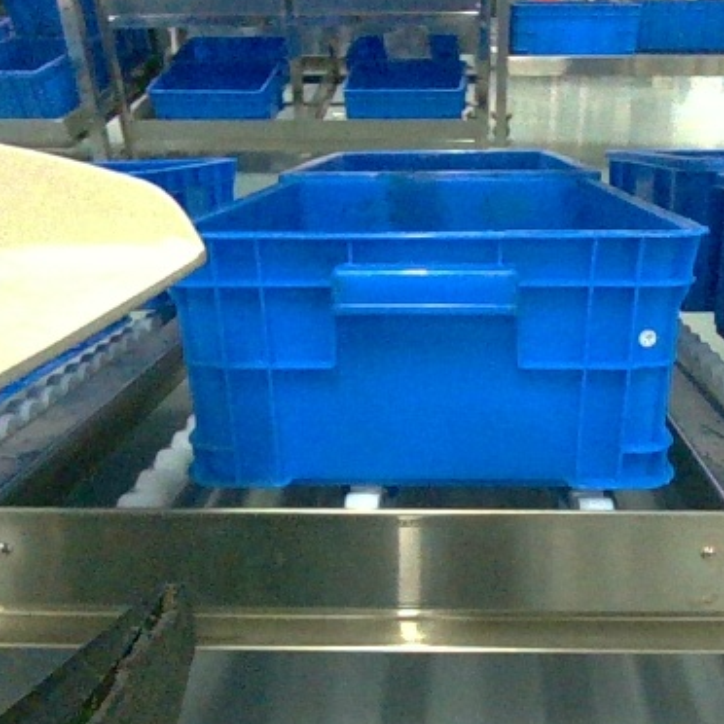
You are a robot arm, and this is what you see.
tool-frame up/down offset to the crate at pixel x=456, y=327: down: 10 cm
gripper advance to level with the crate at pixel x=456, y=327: 36 cm
